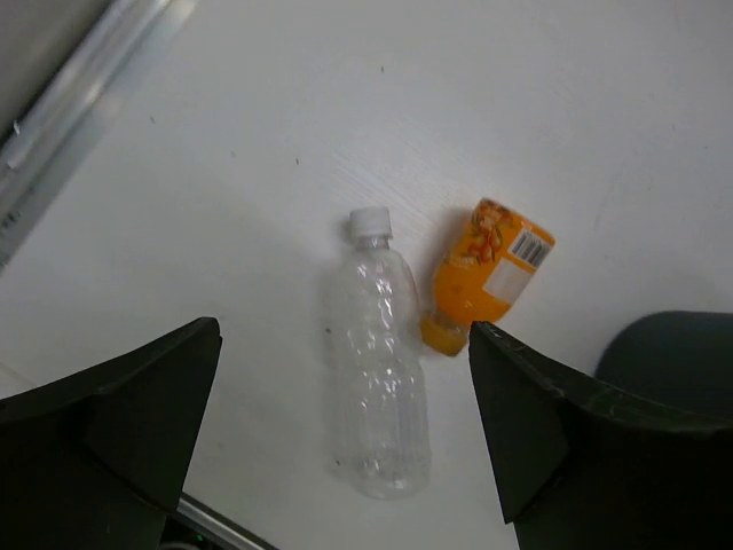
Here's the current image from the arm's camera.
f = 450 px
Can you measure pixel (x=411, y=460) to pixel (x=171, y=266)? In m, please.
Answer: 0.253 meters
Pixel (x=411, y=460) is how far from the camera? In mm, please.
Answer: 379 millimeters
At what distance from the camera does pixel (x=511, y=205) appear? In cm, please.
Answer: 38.1 centimeters
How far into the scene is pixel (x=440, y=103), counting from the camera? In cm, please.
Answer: 37.1 centimeters
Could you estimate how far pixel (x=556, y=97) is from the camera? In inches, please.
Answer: 15.0 inches
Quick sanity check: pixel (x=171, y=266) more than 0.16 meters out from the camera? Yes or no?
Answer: yes
